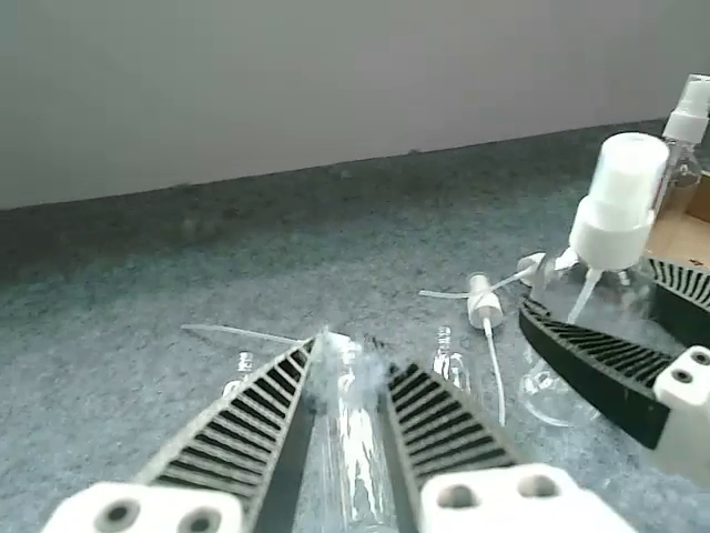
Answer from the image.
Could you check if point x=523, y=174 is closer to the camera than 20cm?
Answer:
no
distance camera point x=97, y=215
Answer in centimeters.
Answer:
~47.3cm
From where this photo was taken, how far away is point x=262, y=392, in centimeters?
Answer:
~10.9cm
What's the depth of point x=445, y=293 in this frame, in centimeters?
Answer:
~37.5cm
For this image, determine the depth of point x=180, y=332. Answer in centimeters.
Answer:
~35.5cm
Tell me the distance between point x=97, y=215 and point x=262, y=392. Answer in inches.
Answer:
~17.0in
